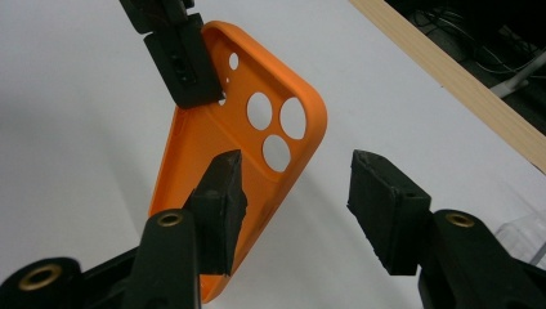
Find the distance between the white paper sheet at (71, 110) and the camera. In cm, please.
26.3 cm
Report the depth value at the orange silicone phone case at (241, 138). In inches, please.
5.2 in
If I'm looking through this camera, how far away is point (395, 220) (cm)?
7.2 cm
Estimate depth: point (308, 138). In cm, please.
10.0 cm
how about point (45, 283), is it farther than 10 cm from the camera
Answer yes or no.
no
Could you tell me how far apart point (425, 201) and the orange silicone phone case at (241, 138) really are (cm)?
8.5 cm
